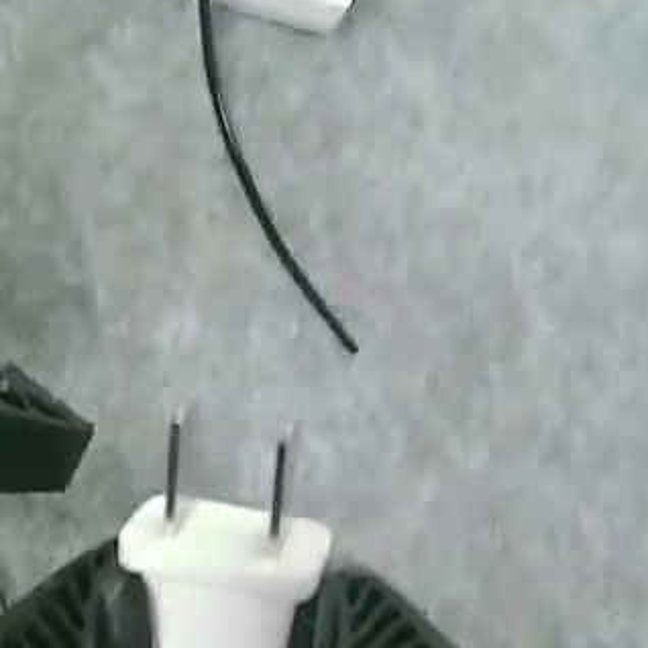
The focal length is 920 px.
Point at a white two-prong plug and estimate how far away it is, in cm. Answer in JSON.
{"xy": [227, 571], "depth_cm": 10.8}
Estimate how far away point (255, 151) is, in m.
0.316
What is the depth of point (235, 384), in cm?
29.9
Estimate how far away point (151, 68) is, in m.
0.304
